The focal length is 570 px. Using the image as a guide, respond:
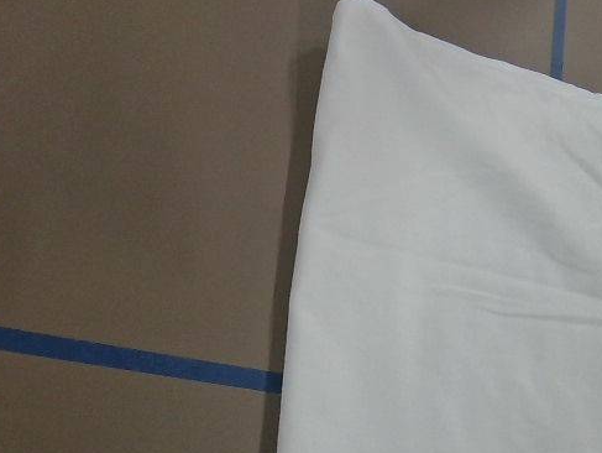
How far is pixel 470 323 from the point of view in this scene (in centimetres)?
32.9

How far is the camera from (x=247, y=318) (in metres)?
0.29

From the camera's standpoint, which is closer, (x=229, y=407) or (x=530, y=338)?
(x=229, y=407)

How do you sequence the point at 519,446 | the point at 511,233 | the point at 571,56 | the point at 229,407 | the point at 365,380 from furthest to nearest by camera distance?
the point at 571,56, the point at 511,233, the point at 519,446, the point at 365,380, the point at 229,407

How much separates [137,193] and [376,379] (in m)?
0.16

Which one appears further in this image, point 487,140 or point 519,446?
point 487,140

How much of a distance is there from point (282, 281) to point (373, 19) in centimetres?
16.0

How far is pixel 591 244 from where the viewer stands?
36.7 centimetres

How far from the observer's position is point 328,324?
0.989ft

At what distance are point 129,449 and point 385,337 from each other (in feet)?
0.46

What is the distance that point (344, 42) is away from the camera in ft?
1.07

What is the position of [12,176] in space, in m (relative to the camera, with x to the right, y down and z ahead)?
(-0.134, -0.023, 0.274)

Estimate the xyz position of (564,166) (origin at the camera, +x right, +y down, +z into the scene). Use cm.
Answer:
(17.2, -3.9, 37.2)

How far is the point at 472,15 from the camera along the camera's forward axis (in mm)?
378

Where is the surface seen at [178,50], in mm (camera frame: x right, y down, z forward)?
(-65, -94, 311)

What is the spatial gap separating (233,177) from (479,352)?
6.73 inches

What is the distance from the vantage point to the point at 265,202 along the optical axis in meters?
0.31

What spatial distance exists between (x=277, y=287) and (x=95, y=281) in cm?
8.9

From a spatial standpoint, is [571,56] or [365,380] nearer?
[365,380]

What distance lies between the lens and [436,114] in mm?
347

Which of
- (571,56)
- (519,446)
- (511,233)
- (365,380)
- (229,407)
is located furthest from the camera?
(571,56)

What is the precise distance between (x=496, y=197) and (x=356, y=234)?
98 mm

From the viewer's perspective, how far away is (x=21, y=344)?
26.0cm
